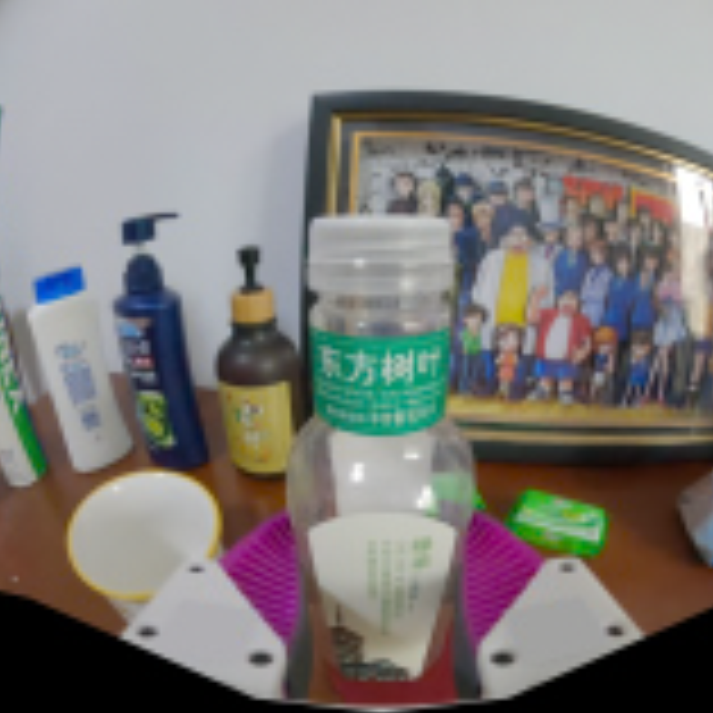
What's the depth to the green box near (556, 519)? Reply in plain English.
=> It's 0.261 m away.
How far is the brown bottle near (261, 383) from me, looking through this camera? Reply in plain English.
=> The camera is 0.301 m from the brown bottle near (261, 383).
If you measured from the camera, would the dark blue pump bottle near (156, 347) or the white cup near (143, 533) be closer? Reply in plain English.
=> The closer one is the white cup.
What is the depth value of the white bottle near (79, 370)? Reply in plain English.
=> Roughly 0.303 m.
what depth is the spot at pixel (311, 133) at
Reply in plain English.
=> About 0.312 m.
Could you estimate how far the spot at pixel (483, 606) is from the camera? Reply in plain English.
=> Maybe 0.078 m.
